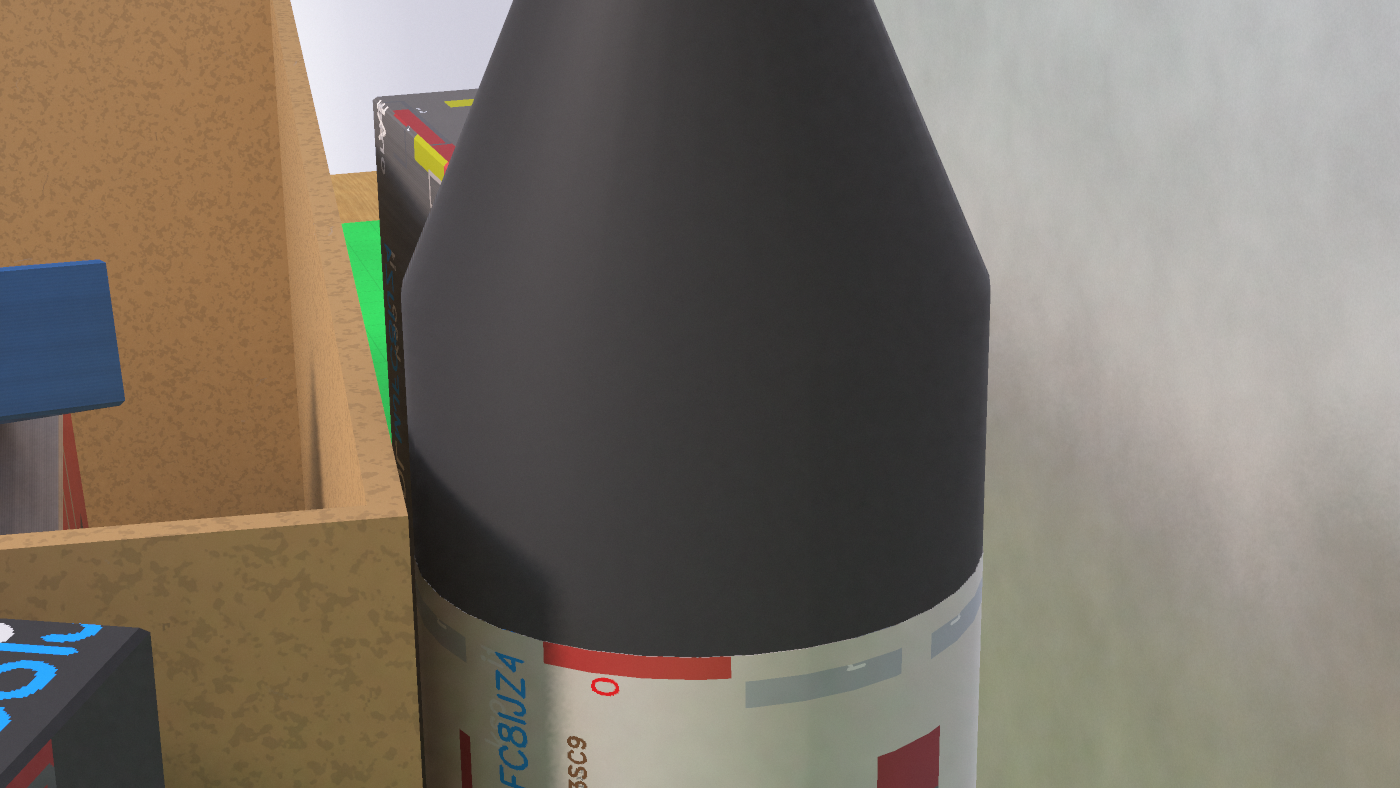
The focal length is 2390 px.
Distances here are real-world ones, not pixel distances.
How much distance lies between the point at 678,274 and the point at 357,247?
75.8cm

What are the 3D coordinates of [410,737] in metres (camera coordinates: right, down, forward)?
(-0.034, 0.041, 0.285)

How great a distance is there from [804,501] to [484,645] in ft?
0.151

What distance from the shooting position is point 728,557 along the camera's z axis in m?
0.281

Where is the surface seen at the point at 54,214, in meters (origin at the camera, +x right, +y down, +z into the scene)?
(-0.176, -0.049, 0.651)

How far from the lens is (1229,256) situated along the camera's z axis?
73.4cm

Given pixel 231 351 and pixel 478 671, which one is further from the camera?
pixel 231 351

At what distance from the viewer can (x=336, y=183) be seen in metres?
4.933

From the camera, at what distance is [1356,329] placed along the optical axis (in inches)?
26.43

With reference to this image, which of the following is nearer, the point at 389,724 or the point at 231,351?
the point at 389,724

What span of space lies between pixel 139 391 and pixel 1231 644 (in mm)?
348

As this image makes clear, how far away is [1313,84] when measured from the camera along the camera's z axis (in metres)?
0.678

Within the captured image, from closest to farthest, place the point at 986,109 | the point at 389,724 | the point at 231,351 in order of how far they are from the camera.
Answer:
the point at 389,724 → the point at 231,351 → the point at 986,109

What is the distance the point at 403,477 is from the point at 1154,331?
0.357m

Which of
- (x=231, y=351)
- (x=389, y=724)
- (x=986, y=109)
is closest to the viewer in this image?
(x=389, y=724)

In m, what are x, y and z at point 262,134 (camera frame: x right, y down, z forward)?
(-0.120, -0.071, 0.655)

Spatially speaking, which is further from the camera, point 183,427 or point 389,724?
point 183,427

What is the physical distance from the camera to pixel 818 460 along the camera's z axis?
0.919 ft

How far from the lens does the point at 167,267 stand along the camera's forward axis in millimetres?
661

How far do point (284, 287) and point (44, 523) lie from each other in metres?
0.214

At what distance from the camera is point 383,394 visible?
836mm

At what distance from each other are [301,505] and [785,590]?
42.6 cm

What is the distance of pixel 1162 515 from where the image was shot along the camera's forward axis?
2.608 feet
